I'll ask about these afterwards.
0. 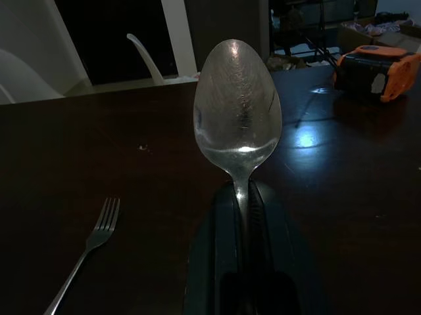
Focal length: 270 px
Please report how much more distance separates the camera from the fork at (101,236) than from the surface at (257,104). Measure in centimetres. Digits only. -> 13.1
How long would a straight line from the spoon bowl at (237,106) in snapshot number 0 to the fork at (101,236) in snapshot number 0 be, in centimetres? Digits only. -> 20.0
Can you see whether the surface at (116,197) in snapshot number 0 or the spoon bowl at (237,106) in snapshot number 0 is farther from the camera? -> surface at (116,197) in snapshot number 0
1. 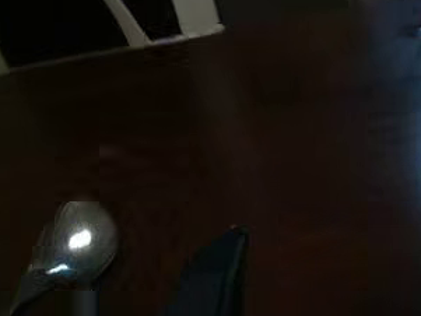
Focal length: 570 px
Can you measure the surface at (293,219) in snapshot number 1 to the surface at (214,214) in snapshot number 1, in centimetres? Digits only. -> 5.5
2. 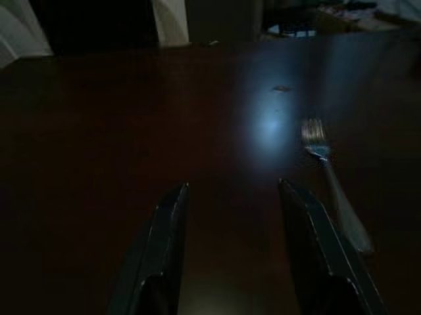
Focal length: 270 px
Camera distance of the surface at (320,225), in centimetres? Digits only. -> 7.9
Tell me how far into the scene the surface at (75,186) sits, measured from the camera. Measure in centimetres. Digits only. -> 29.2
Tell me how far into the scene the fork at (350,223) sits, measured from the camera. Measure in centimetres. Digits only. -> 22.5
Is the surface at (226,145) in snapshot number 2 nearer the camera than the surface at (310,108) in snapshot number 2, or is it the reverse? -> surface at (226,145) in snapshot number 2
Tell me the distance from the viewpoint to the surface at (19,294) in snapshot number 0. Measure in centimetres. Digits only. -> 21.6
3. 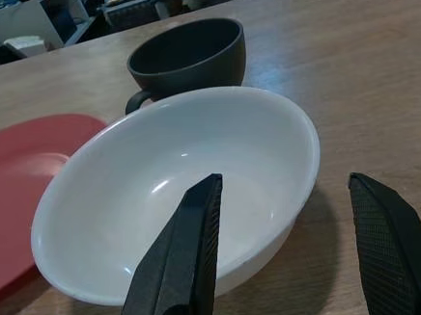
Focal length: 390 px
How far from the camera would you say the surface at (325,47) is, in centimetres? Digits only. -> 42.8
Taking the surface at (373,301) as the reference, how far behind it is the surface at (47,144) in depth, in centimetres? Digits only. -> 31.6
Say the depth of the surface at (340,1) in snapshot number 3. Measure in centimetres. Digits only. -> 52.6
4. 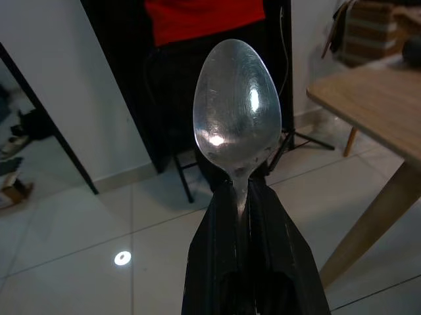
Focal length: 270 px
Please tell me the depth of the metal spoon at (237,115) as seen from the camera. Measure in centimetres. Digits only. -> 11.5
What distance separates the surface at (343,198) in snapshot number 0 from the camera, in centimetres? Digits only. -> 24.3
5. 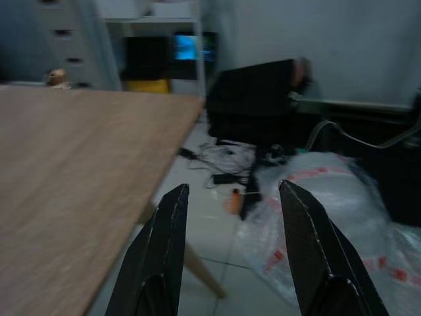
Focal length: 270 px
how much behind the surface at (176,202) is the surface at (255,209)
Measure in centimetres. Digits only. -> 102.5
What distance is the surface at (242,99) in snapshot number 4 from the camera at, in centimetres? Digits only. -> 11.7
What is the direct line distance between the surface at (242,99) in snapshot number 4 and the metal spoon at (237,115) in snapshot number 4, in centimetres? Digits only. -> 0.8
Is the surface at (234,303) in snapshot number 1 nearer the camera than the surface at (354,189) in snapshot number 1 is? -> Yes
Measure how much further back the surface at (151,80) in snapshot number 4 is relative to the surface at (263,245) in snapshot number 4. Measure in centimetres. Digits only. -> 86.9
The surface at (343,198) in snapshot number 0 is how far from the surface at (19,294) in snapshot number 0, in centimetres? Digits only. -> 28.2
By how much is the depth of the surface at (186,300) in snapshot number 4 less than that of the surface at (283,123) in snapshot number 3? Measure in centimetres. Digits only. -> 17.4
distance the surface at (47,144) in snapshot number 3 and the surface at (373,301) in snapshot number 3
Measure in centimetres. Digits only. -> 37.3
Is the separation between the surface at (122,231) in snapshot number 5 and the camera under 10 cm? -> No
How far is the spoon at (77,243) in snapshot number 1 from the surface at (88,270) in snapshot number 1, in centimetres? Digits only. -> 1.8
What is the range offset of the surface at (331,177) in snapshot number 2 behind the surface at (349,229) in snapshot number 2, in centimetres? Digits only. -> 5.1
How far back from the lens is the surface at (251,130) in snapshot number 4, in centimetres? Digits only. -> 11.4
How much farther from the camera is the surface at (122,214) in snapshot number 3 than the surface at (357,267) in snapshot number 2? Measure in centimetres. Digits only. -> 19.3
